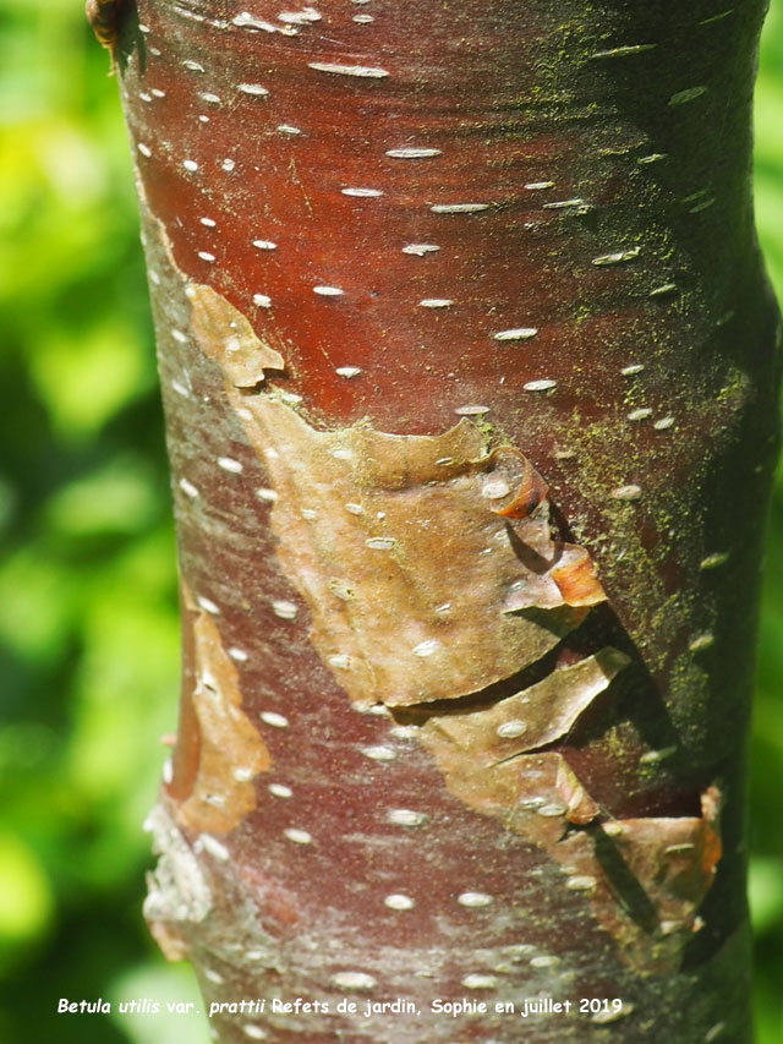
How much distance separates the camera from the curled bark flake @ (404, 557)?
Answer:
0.322 metres
